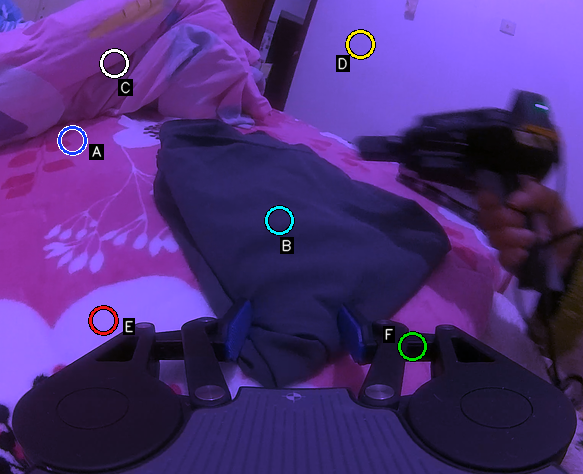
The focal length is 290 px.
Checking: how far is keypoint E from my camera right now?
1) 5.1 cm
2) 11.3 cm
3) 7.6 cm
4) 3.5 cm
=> 2
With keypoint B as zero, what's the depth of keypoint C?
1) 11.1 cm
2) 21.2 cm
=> 2
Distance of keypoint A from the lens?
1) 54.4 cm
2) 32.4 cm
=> 2
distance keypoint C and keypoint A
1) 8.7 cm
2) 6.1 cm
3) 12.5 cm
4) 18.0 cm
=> 4
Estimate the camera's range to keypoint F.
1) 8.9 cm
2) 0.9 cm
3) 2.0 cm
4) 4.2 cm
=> 1
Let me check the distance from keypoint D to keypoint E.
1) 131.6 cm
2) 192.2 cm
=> 2
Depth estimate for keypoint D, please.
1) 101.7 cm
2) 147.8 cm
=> 2
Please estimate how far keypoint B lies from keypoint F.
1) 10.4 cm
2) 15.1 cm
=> 1
